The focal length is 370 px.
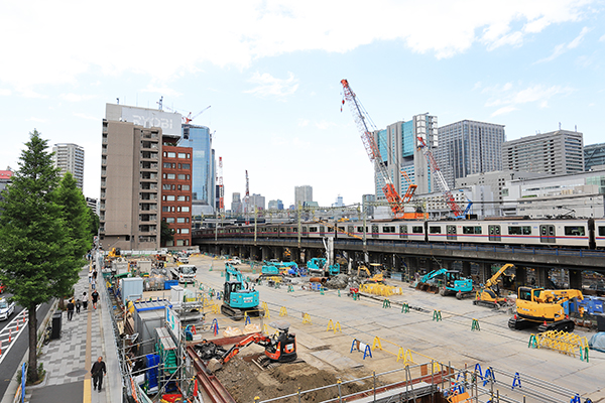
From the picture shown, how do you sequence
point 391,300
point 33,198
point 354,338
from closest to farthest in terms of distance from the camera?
point 33,198 → point 354,338 → point 391,300

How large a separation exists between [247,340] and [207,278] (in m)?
35.8

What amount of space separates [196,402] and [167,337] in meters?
4.20

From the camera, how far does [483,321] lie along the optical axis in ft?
86.2

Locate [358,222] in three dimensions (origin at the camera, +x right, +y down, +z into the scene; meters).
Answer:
(9.59, 3.54, 63.66)

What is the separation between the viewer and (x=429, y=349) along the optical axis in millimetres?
20141

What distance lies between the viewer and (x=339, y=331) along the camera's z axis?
2344 cm

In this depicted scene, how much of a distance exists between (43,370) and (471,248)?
40.8 m

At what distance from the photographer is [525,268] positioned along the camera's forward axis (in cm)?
4175

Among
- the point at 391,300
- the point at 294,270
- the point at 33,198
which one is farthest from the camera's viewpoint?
the point at 294,270

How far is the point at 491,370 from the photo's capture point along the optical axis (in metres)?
14.3

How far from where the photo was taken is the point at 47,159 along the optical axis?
55.0 ft

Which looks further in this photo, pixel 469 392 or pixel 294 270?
pixel 294 270

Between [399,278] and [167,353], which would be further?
[399,278]

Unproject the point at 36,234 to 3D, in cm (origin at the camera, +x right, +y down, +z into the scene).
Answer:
(-1134, 140, 1586)

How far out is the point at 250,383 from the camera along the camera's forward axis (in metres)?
14.9

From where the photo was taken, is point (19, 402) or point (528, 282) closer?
point (19, 402)

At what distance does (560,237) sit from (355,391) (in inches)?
1308

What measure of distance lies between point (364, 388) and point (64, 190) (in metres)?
26.1

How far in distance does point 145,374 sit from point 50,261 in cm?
655

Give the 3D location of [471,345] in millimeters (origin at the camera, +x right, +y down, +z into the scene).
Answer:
(9501, 8083, 20906)

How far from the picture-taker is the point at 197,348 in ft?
59.0

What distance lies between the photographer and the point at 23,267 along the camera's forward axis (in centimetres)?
1520
